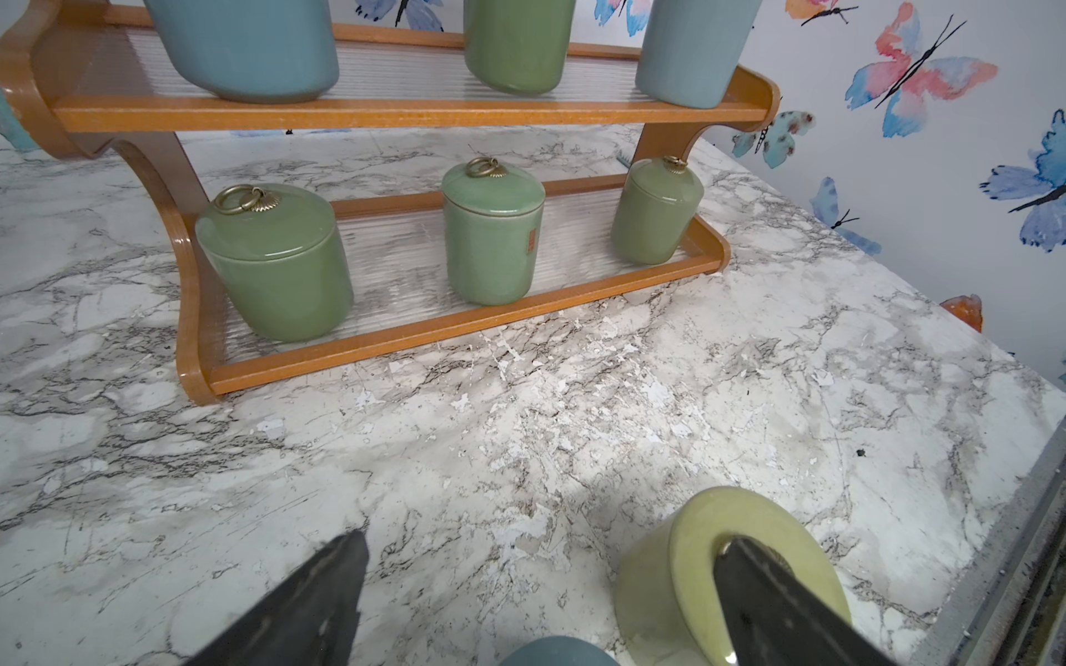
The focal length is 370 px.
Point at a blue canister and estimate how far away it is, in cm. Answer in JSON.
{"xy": [697, 31], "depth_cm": 27.9}
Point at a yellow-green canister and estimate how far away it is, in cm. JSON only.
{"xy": [660, 200], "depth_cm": 34.9}
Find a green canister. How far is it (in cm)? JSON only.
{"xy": [268, 237], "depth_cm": 21.9}
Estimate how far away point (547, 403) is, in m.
0.299
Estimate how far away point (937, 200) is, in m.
0.524
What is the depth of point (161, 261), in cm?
31.5
